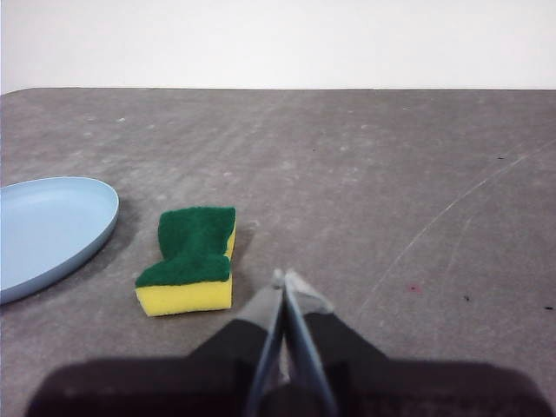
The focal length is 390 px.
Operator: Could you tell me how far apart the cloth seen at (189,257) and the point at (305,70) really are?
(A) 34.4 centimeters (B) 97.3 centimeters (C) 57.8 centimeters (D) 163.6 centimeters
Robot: C
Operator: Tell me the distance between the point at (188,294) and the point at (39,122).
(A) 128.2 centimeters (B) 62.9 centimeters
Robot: B
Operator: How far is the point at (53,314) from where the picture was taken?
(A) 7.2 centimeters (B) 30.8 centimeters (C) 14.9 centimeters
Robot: B
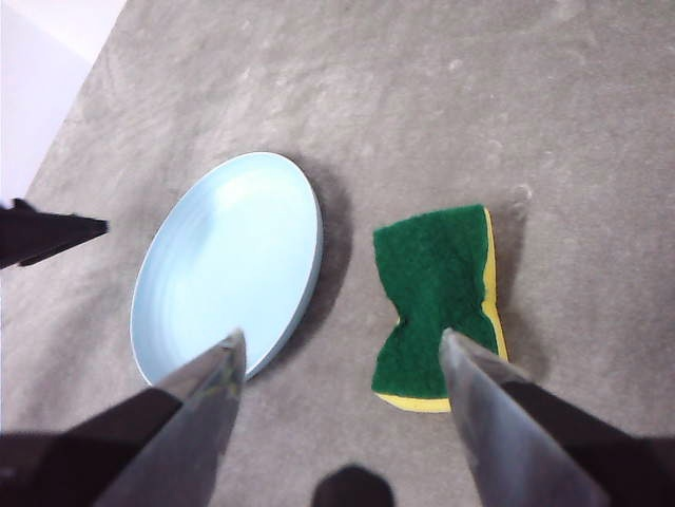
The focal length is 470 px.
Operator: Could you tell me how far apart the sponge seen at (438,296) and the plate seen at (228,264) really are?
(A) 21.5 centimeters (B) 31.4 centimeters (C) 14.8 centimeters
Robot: A
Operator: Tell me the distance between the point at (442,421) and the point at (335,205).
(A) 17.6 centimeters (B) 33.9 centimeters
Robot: A
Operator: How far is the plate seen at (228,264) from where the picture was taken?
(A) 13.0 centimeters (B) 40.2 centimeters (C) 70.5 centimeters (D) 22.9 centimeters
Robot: B
